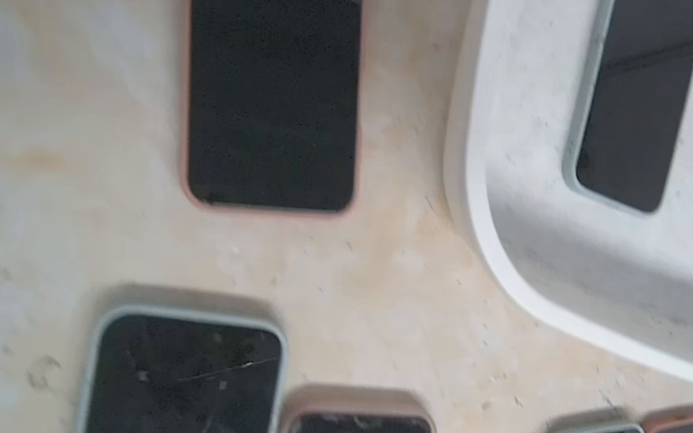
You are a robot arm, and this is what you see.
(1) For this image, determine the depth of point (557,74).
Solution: About 27.9 cm.
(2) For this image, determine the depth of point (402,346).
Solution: About 26.8 cm.
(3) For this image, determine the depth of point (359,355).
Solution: About 26.3 cm.
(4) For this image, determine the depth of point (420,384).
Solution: About 27.1 cm.
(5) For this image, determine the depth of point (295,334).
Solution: About 25.6 cm.
